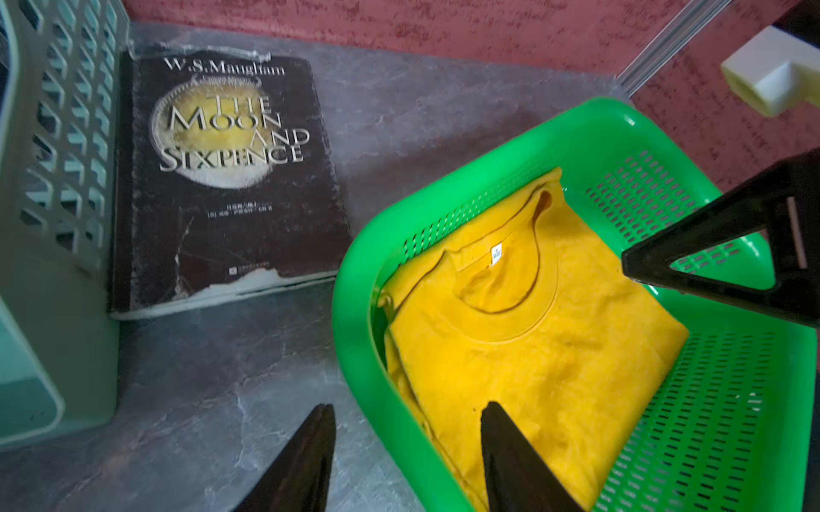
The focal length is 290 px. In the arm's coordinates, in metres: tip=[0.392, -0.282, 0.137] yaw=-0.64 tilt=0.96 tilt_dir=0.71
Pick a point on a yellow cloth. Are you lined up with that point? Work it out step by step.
Yellow cloth: at (536, 333)
Spot straight below the gripper: (374, 412)
Error right in the picture ≈ 0.155 m
Error up in the picture ≈ 0.056 m
Picture right, in the arm's axes = (cos(yaw), sin(yaw)) = (cos(-0.64), sin(-0.64)) = (0.802, -0.597)
Picture up, in the arm's axes = (-sin(yaw), cos(yaw)) = (0.597, 0.802)
Move = error right × picture right + error up × picture up = 0.155 × (0.802, -0.597) + 0.056 × (0.597, 0.802) = (0.158, -0.048) m
Goal = tip + move = (0.392, -0.282) + (0.158, -0.048) = (0.550, -0.330) m
Distance to move = √(0.158² + (-0.048)²) = 0.165 m
Lined up (within 0.02 m)? 0.165 ≥ 0.02, so no
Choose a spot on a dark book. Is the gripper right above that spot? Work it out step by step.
Dark book: at (232, 225)
Spot straight below the gripper: (374, 412)
Error right in the picture ≈ -0.101 m
Error up in the picture ≈ 0.113 m
Picture right, in the arm's axes = (cos(yaw), sin(yaw)) = (cos(-0.64), sin(-0.64)) = (0.802, -0.597)
Picture up, in the arm's axes = (-sin(yaw), cos(yaw)) = (0.597, 0.802)
Move = error right × picture right + error up × picture up = -0.101 × (0.802, -0.597) + 0.113 × (0.597, 0.802) = (-0.014, 0.151) m
Goal = tip + move = (0.392, -0.282) + (-0.014, 0.151) = (0.378, -0.131) m
Distance to move = √((-0.014)² + 0.151²) = 0.152 m
Lined up (within 0.02 m)? 0.152 ≥ 0.02, so no
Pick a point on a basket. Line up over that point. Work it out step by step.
Basket: at (716, 450)
Spot straight below the gripper: (374, 412)
Error right in the picture ≈ 0.240 m
Error up in the picture ≈ -0.024 m
Picture right, in the arm's axes = (cos(yaw), sin(yaw)) = (cos(-0.64), sin(-0.64)) = (0.802, -0.597)
Picture up, in the arm's axes = (-sin(yaw), cos(yaw)) = (0.597, 0.802)
Move = error right × picture right + error up × picture up = 0.240 × (0.802, -0.597) + (-0.024) × (0.597, 0.802) = (0.178, -0.163) m
Goal = tip + move = (0.392, -0.282) + (0.178, -0.163) = (0.570, -0.445) m
Distance to move = √(0.178² + (-0.163)²) = 0.241 m
Lined up already (within 0.02 m)? 0.241 ≥ 0.02, so no
